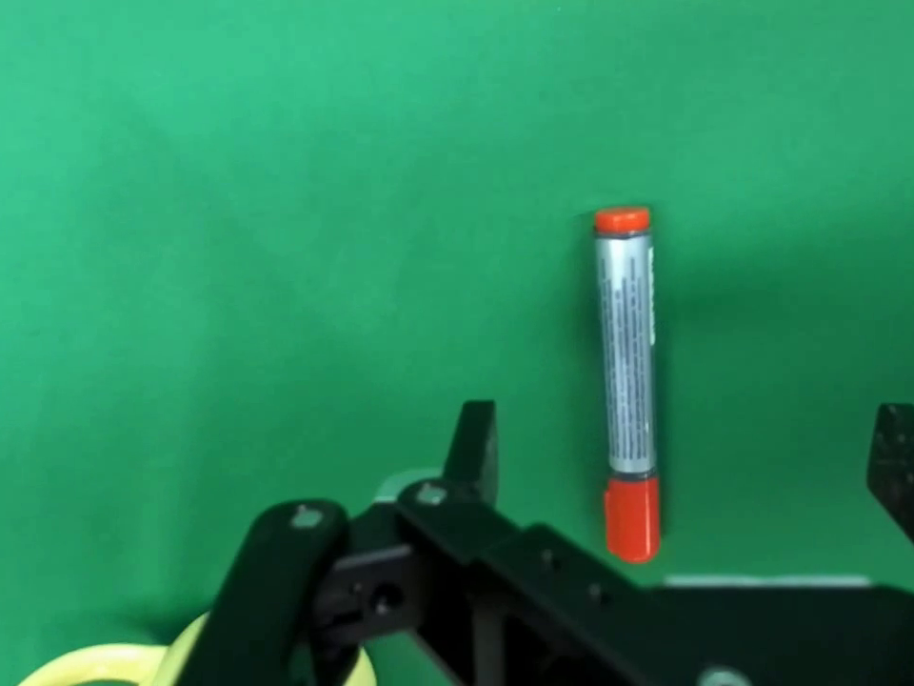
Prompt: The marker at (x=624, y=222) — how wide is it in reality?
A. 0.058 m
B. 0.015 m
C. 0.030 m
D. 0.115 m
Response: B

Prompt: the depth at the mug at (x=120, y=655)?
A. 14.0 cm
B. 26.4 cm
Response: B

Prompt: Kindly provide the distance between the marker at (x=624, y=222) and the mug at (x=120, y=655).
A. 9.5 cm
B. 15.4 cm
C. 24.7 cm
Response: C

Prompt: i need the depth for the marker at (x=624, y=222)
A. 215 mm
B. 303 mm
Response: A

